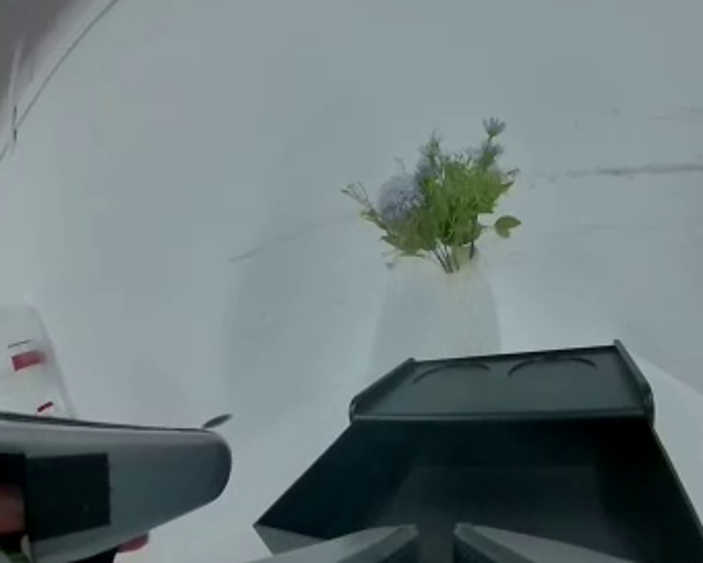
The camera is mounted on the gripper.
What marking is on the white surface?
Faint grey, marble-like streaks
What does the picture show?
A bunch of flowers and greenery in a white vase stands behind an open black container on a white surface, with gripper tips at the bottom edge and a rounded grey object at the left.
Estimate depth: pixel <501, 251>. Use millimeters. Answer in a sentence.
In this image, the depth of pixel <501, 251> is roughly 458 mm.
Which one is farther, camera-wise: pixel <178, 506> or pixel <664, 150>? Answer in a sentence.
Seen from the camera, of pixel <178, 506> and pixel <664, 150> the further one is pixel <664, 150>.
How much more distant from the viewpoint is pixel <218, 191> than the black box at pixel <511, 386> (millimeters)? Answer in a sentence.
Pixel <218, 191> is more remote from the camera than the black box at pixel <511, 386> by 429 mm.
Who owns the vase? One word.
Unknown
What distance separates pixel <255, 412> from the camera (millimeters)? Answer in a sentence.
From the viewpoint of this photo, pixel <255, 412> is 557 mm away.
